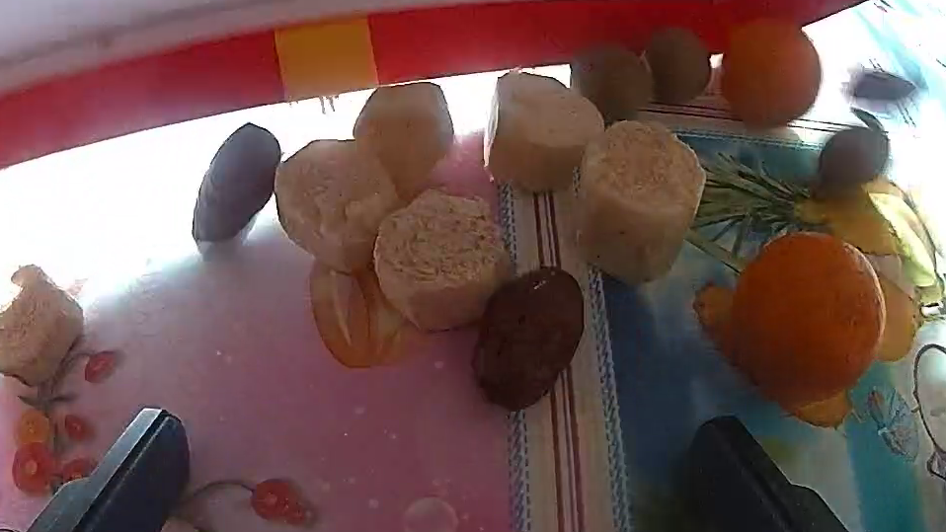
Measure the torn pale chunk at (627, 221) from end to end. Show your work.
Actual span ≈ 3.5 cm
Opposite edges: (610, 274), (659, 126)
Apparent span = √((659 − 610)² + (274 − 126)²) = 156 px
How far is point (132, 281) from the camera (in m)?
0.135
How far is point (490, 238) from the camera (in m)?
0.120
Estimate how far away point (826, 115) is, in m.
0.173
